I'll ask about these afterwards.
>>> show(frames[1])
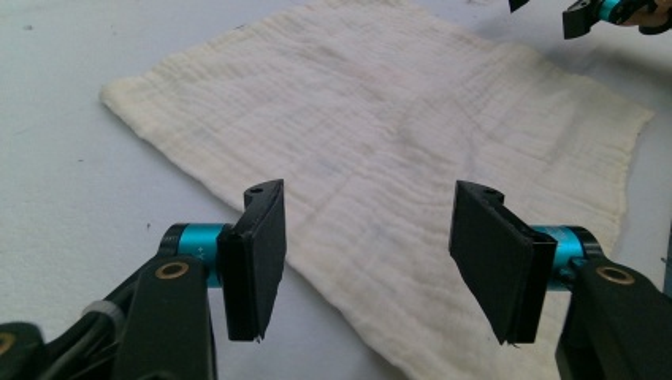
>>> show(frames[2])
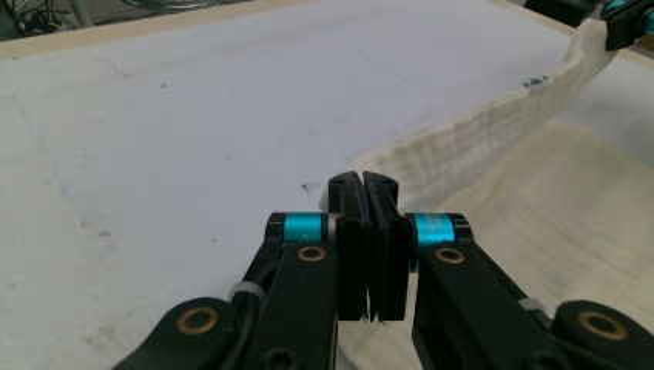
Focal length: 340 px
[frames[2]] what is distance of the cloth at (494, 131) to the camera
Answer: Approximately 195 millimeters.
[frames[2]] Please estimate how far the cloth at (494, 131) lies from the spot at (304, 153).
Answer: Straight line: 122 millimeters.
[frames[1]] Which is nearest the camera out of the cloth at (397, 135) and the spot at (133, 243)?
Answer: Looks like the spot at (133, 243).
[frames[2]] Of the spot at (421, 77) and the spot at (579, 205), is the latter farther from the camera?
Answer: No.
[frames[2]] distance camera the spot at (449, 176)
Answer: 190 millimeters from the camera.
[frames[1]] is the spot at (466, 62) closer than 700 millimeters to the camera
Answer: Yes.
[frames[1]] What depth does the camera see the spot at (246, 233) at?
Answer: Around 73 millimeters.
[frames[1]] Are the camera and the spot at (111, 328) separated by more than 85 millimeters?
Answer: No.
